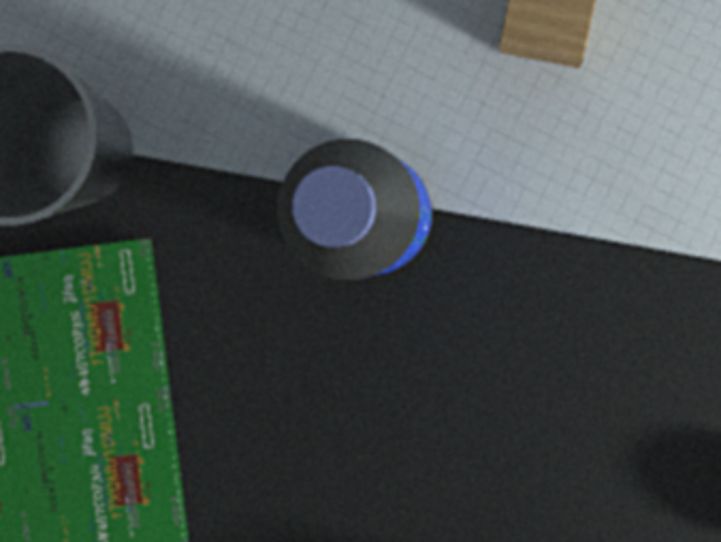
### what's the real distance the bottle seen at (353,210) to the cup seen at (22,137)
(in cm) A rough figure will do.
The distance separating the bottle seen at (353,210) and the cup seen at (22,137) is roughly 23 cm.

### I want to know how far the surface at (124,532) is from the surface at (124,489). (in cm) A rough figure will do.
The segment joining the surface at (124,532) and the surface at (124,489) has a length of 2 cm.

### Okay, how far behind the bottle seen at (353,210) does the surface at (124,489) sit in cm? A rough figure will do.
From the viewpoint, the surface at (124,489) is farther than the bottle seen at (353,210) by approximately 16 cm.

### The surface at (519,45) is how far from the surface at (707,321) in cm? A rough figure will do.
The 3D distance between the surface at (707,321) and the surface at (519,45) comes to 16 cm.

